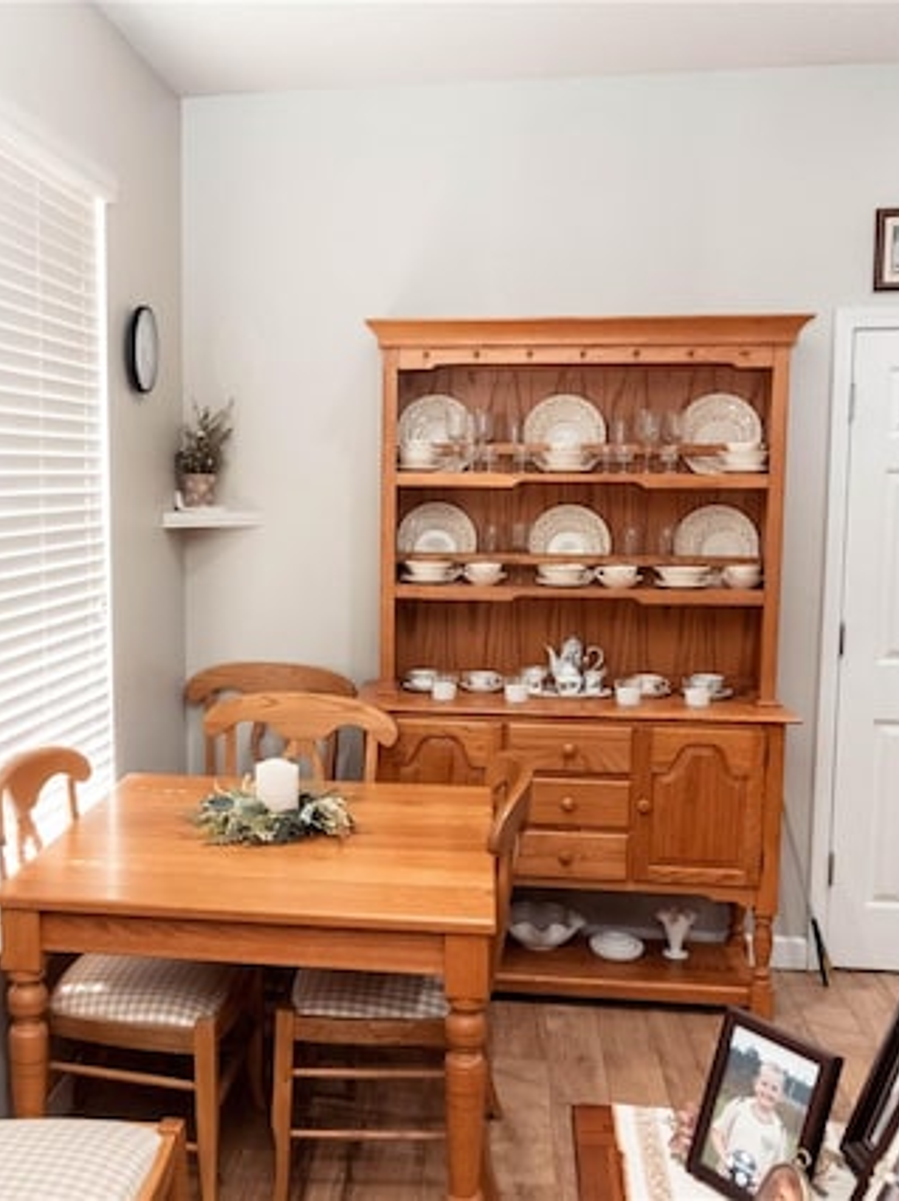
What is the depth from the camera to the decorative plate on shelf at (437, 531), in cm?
392.4
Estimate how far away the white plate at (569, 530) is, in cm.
386.2
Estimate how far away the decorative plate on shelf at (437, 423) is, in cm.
389.5
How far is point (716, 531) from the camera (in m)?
3.80
